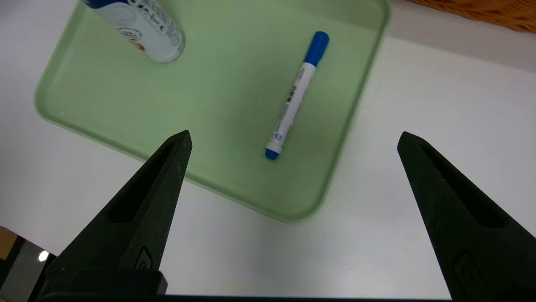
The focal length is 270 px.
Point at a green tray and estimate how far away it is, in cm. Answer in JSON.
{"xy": [127, 100], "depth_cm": 33.2}
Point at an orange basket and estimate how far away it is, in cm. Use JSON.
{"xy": [511, 14], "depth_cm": 25.6}
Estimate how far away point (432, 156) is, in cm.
9.8
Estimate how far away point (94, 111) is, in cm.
33.7
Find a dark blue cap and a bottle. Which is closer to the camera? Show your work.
Dark blue cap: at (320, 39), depth ≈ 28.8 cm
Bottle: at (138, 17), depth ≈ 25.1 cm
Compare the depths: 25.1 < 28.8
Answer: bottle
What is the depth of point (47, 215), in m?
0.327
